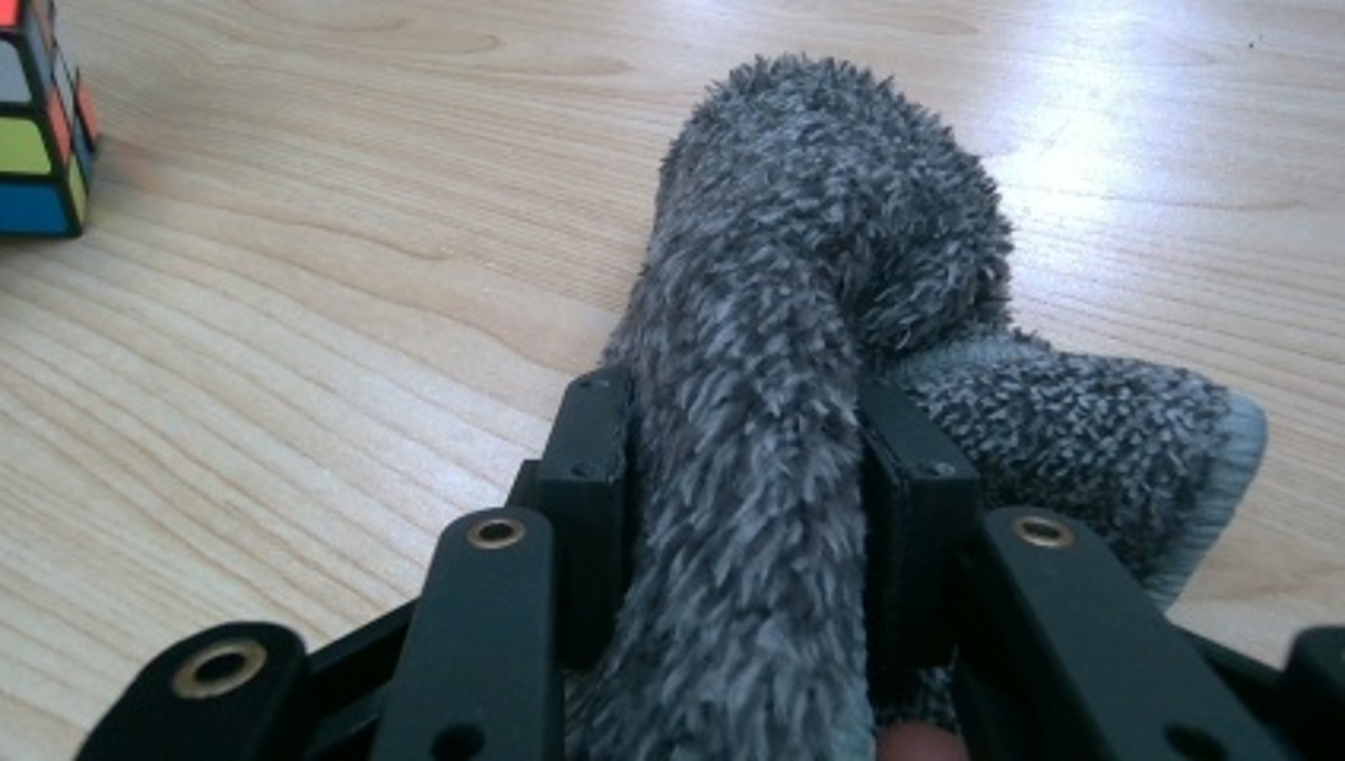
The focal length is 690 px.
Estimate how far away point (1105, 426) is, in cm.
9.0
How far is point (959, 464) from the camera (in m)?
0.074
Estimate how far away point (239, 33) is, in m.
0.253
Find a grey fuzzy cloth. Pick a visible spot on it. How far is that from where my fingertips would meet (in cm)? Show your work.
Where the fingertips would meet: at (725, 433), depth ≈ 11.2 cm
Grey fuzzy cloth: at (826, 318), depth ≈ 8.2 cm
Forward = object depth - fingertip depth = 8.2 - 11.2 = -3.0 cm
Right of the fingertips ≈ 1.0 cm
Down from the fingertips ≈ -1.6 cm
Straight-line distance = √(forward² + right² + down²) = √((-3.0)² + 1.0² + (-1.6)²) = 3.5 cm
